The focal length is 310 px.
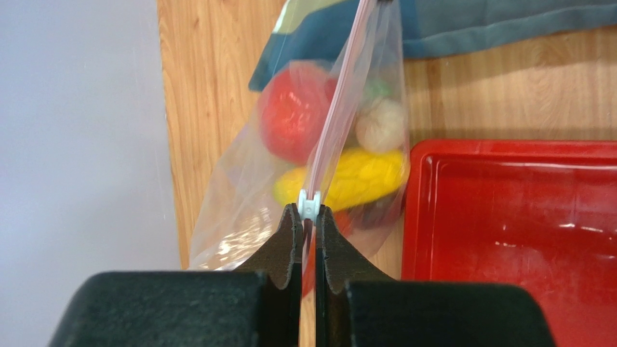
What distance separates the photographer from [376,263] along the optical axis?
1.285 ft

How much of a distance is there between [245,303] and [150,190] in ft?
1.777

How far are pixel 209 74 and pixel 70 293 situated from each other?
360 millimetres

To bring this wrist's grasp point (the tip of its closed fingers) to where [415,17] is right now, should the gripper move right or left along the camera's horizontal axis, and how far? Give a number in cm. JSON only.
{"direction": "right", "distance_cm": 8.6}

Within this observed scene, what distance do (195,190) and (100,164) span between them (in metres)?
0.139

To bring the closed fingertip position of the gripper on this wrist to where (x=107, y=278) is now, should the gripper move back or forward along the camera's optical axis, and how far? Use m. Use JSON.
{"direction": "back", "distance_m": 0.116}

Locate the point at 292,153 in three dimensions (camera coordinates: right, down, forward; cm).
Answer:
(-1.6, -1.8, 25.3)

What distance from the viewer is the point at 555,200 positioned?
0.305 metres

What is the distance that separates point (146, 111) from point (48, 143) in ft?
0.496

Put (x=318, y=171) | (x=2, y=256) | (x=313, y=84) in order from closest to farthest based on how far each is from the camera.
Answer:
(x=318, y=171) → (x=313, y=84) → (x=2, y=256)

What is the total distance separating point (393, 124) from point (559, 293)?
0.247 meters

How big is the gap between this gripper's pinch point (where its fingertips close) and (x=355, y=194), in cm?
10.8

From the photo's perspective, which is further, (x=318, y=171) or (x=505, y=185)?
(x=505, y=185)

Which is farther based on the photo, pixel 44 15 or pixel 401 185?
pixel 44 15

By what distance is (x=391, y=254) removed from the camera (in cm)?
38.2

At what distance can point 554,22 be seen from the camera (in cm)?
24.8

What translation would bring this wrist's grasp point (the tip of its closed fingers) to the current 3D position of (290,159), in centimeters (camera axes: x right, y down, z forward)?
(-1.8, -3.3, 10.7)

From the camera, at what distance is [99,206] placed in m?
0.437

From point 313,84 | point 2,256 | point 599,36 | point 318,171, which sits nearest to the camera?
point 318,171

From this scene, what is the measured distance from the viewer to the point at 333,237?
10.5 centimetres

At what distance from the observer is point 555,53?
0.299 metres

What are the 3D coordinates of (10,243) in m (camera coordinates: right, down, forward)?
(-0.344, 0.076, 0.353)

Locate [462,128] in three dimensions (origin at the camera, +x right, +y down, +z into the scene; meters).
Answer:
(0.163, -0.052, 0.340)

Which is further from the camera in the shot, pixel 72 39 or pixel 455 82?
pixel 72 39

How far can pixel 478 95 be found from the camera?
33.1 centimetres

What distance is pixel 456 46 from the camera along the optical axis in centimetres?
27.9

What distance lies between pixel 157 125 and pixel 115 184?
124 mm
